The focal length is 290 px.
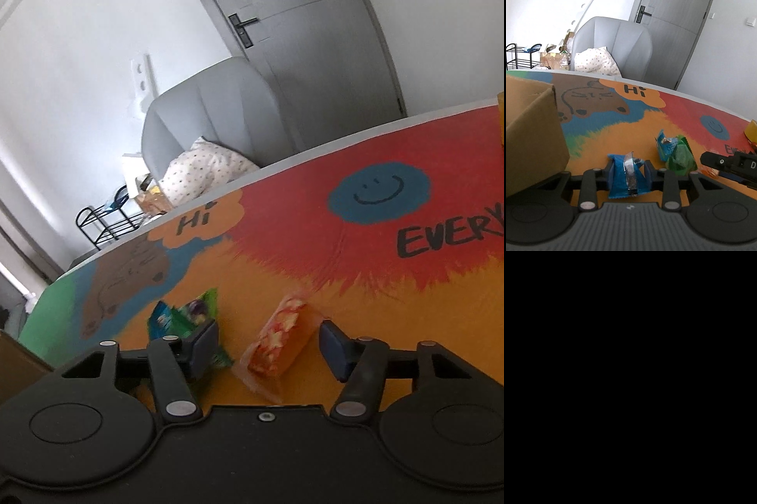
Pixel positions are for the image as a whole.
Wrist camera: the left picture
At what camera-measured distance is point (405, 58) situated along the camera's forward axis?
44.19 inches

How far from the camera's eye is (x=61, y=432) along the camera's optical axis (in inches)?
1.60

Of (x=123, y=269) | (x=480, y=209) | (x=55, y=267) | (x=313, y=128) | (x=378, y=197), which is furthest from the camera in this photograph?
(x=55, y=267)

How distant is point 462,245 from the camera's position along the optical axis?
157mm

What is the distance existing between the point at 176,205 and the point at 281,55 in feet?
3.95

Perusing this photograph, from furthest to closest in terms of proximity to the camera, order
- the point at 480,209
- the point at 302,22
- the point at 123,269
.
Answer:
the point at 302,22, the point at 123,269, the point at 480,209

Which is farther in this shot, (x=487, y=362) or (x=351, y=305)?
(x=351, y=305)

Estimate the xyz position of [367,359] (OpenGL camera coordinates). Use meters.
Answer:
(0.035, -0.033, -0.079)

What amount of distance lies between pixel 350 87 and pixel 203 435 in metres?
1.87

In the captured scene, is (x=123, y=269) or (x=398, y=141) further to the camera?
(x=123, y=269)

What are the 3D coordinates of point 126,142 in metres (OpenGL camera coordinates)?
(-0.897, 0.770, -1.806)

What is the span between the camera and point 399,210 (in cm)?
20.8

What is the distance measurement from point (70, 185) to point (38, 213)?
649mm

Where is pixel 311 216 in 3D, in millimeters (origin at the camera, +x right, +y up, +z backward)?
(53, 32, -255)

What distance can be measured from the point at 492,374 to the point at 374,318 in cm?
8.0

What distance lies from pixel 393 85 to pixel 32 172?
114.20 inches

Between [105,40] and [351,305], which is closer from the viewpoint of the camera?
[351,305]

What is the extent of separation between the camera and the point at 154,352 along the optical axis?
8.6cm

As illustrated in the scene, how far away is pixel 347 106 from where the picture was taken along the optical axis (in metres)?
1.57

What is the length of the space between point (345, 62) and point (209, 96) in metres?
1.08

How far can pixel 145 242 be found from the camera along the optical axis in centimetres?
38.9

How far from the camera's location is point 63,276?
0.50 m

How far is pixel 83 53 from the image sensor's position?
1.35 meters
